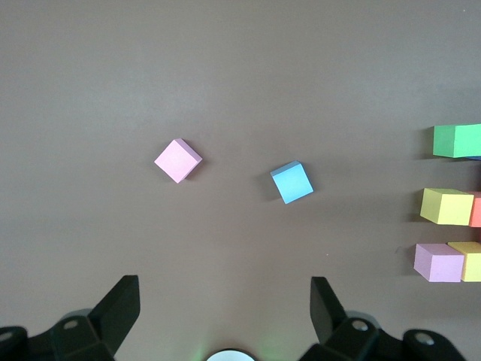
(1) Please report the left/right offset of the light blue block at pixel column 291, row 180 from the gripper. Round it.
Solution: 0.10 metres right.
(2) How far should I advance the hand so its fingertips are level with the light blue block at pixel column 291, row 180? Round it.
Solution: 0.40 metres.
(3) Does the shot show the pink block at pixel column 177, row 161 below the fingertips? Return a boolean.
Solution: False.
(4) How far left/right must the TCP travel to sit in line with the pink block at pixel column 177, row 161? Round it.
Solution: 0.12 metres left.
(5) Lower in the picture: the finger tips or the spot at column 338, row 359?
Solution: The spot at column 338, row 359.
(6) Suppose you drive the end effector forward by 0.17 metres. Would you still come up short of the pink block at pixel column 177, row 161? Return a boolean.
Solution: True
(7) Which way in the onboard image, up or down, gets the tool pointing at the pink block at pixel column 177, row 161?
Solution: Up.
